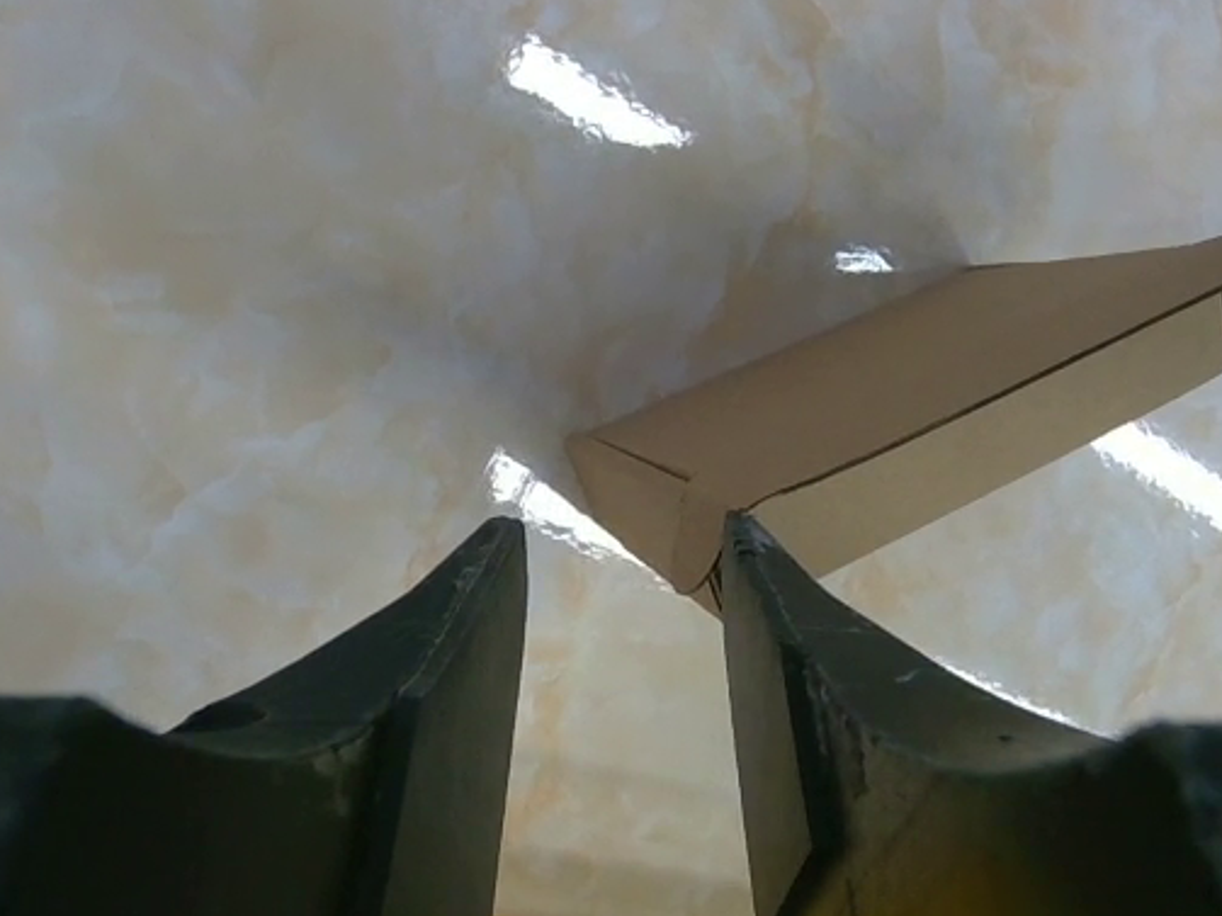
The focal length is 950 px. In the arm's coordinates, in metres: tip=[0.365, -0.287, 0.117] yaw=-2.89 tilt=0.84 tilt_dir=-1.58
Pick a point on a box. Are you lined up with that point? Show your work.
Box: at (880, 423)
Going straight down, the gripper lands at: (520, 469)
Gap right in the picture ≈ 0.054 m
Gap up in the picture ≈ 0.016 m
Picture right, in the arm's axes = (cos(yaw), sin(yaw)) = (cos(-2.89), sin(-2.89)) = (-0.969, -0.249)
Picture up, in the arm's axes = (-sin(yaw), cos(yaw)) = (0.249, -0.969)
Move = gap right × picture right + gap up × picture up = 0.054 × (-0.969, -0.249) + 0.016 × (0.249, -0.969) = (-0.048, -0.029) m
Goal = tip + move = (0.365, -0.287) + (-0.048, -0.029) = (0.317, -0.316) m
Distance to move = √((-0.048)² + (-0.029)²) = 0.056 m
Lined up (within 0.02 m)? 0.056 ≥ 0.02, so no
